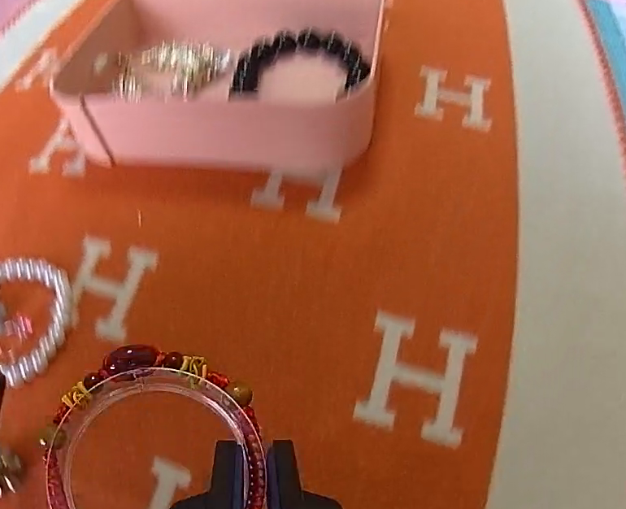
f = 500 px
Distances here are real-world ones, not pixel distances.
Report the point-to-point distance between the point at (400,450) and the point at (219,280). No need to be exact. 11 centimetres
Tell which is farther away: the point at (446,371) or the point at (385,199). the point at (385,199)
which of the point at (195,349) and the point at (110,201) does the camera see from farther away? the point at (110,201)
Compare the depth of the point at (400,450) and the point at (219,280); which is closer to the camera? the point at (400,450)
